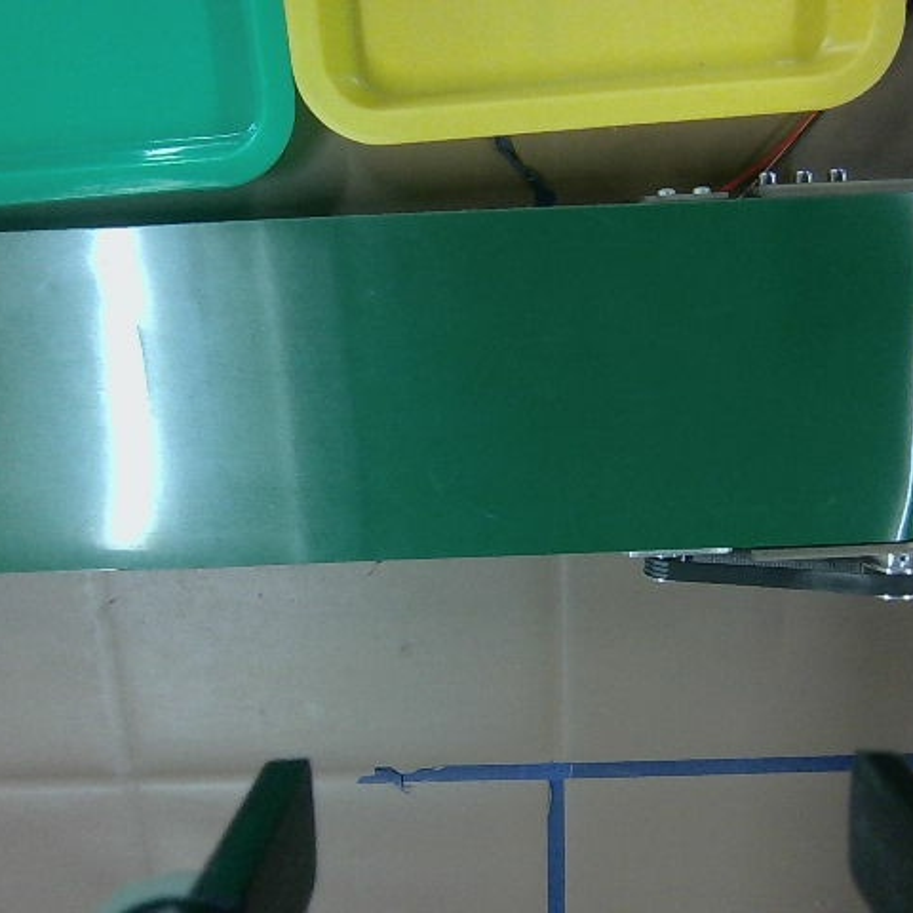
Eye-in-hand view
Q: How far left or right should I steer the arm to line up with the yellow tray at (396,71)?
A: It's 6.6 cm left.
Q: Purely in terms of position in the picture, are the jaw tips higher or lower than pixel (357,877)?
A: The jaw tips are higher in the picture.
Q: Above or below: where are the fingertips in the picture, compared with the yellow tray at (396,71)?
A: In the picture, the fingertips are below the yellow tray at (396,71).
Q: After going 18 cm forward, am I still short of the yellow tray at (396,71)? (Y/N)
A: Y.
